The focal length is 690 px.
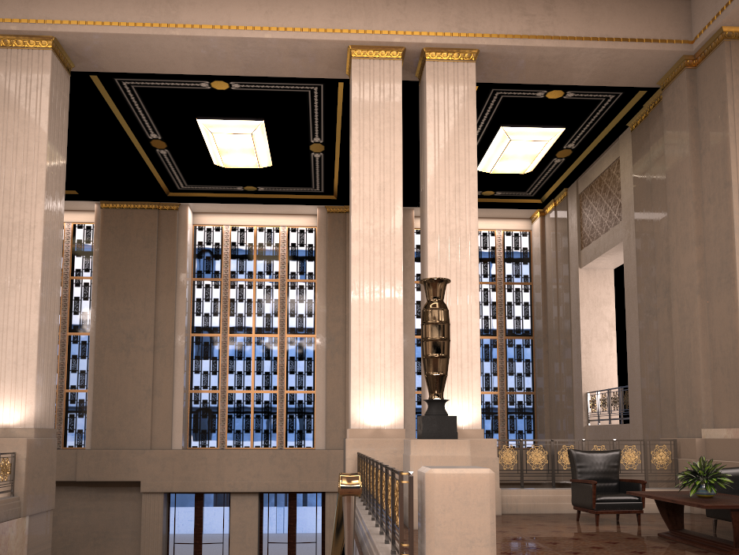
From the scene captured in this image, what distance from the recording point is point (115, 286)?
15.9 meters

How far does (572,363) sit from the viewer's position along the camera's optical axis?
1471cm

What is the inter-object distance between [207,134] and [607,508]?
9260 mm

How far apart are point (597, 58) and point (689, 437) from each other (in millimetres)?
5519

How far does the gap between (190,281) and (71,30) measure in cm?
762

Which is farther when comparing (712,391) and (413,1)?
(413,1)

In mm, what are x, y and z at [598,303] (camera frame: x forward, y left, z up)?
(14503, -4733, -550)

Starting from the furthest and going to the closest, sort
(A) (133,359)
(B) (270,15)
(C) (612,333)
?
(A) (133,359)
(C) (612,333)
(B) (270,15)

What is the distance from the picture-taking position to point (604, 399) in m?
13.2

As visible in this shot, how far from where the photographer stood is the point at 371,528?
211 inches

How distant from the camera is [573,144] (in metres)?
13.7

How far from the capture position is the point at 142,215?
1626cm

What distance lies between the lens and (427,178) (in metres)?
9.76

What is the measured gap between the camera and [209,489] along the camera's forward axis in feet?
48.0

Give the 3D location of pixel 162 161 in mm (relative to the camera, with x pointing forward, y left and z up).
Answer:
(14396, 4194, 2316)

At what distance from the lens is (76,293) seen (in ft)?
53.8

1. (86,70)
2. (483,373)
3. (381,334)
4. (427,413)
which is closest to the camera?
(427,413)

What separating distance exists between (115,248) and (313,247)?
4568 mm

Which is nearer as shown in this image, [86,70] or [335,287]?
[86,70]

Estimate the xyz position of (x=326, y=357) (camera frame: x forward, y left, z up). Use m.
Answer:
(15.88, 1.00, -1.83)

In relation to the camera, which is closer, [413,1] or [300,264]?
[413,1]

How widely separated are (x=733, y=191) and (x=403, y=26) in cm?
488

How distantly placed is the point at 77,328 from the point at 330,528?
297 inches
